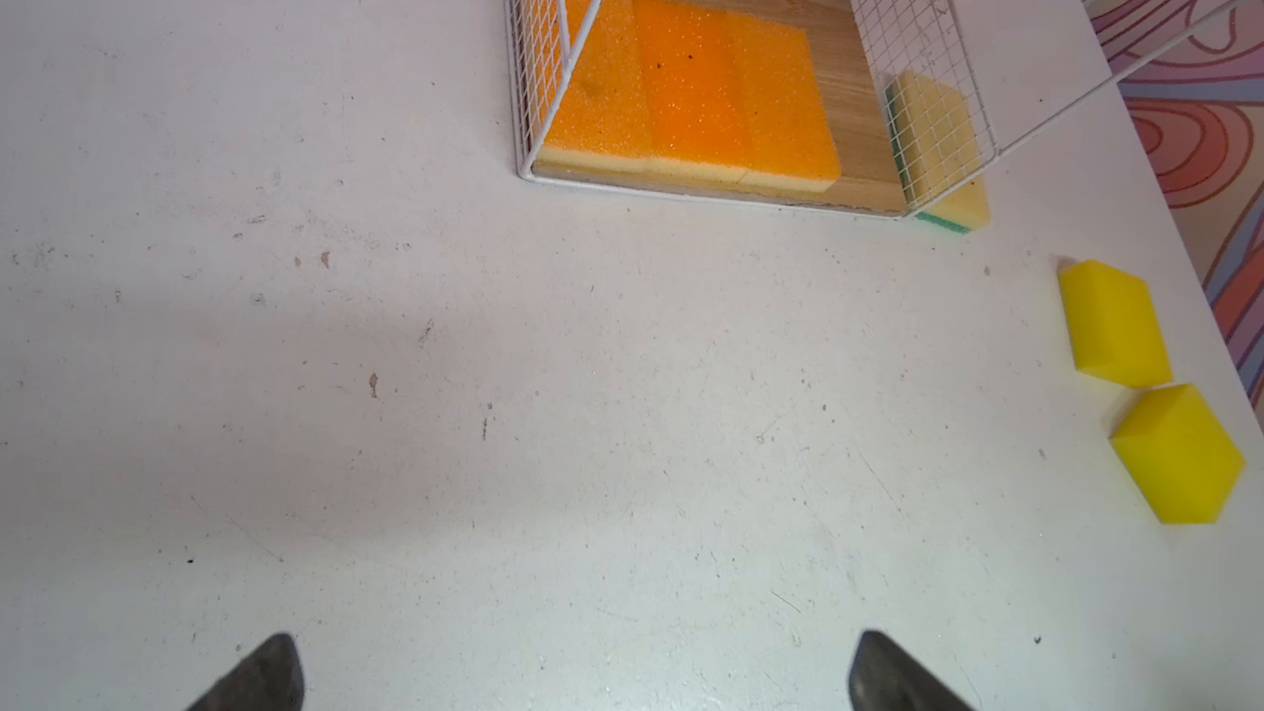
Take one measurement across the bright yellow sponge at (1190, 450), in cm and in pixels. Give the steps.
Physical span ≈ 8.2 cm
Edges: (1138, 485), (1222, 429)
Span in the image = √((1222 − 1138)² + (485 − 429)²) = 101 px
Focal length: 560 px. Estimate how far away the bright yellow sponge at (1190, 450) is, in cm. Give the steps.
Distance = focal length × physical span / span in the image = 560 × 8.2 / 101 = 45.5 cm
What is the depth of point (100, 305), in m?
0.239
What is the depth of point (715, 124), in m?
0.346
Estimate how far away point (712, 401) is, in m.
0.327
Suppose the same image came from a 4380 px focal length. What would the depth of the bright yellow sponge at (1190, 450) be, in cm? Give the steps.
Distance = focal length × physical span / span in the image = 4380 × 8.2 / 101 = 355.6 cm
